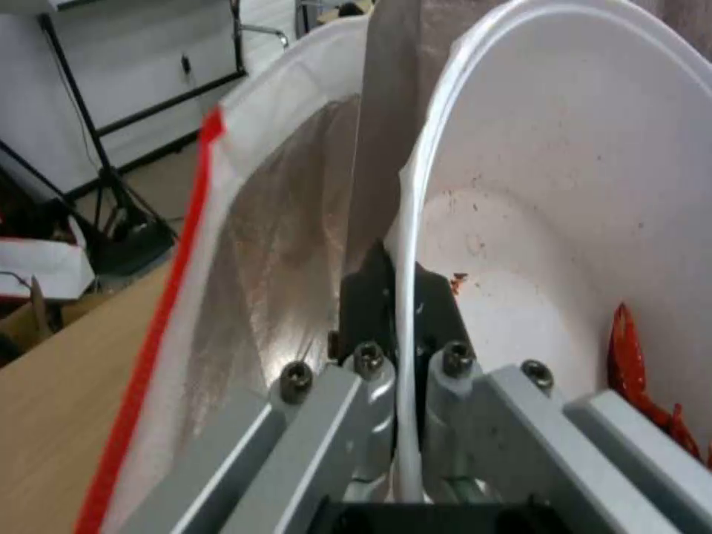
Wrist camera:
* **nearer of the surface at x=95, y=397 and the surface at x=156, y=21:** surface at x=95, y=397
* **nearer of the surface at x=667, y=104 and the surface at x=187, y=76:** surface at x=667, y=104
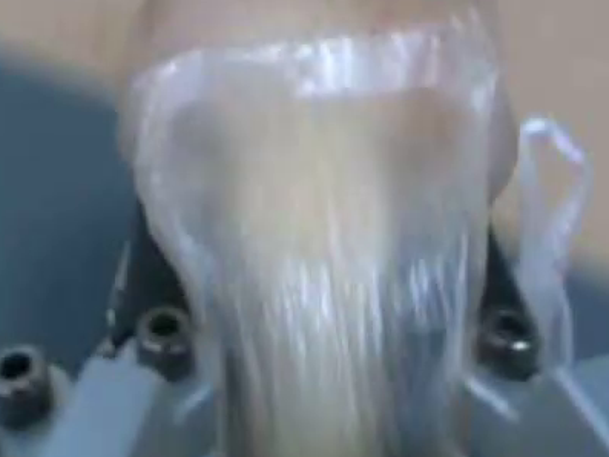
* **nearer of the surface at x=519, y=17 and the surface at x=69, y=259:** surface at x=69, y=259
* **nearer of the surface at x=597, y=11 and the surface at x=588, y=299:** surface at x=588, y=299
